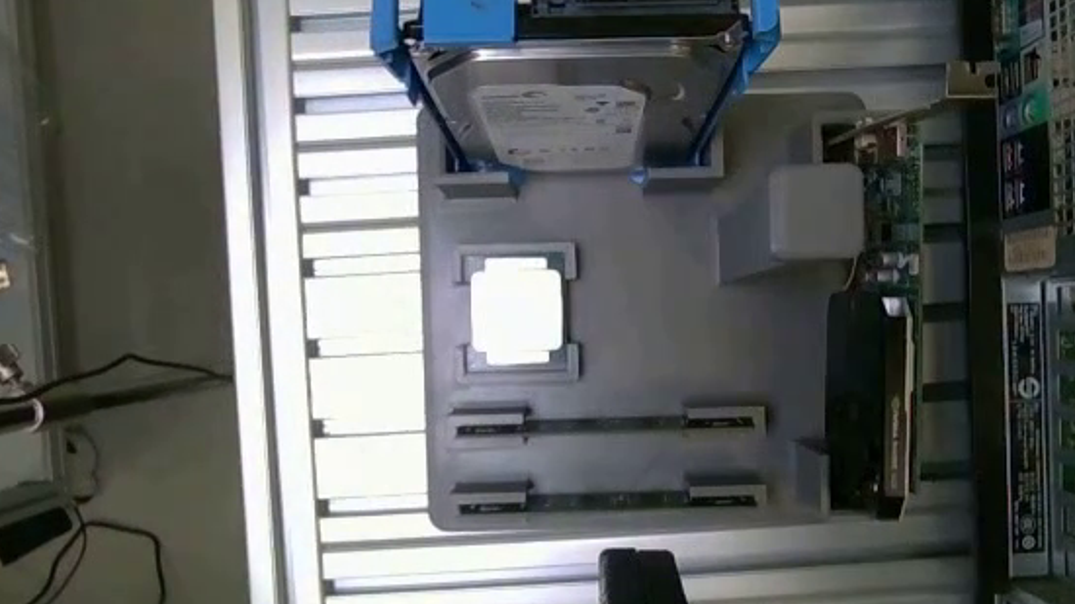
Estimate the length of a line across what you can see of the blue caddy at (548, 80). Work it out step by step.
Real span ≈ 11.1 cm
Endpoints: (399, 80), (751, 80)
Apparent span = 751 − 399 = 352 px
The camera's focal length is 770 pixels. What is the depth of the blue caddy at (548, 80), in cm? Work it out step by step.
Distance from the camera = focal length × real span / apparent span = 770 × 11.1 / 352 = 24.3 cm
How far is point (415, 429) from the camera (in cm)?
38.1
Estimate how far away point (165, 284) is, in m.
1.241
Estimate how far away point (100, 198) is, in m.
1.243
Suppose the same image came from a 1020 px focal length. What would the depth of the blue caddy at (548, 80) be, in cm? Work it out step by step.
Distance from the camera = focal length × real span / apparent span = 1020 × 11.1 / 352 = 32.2 cm
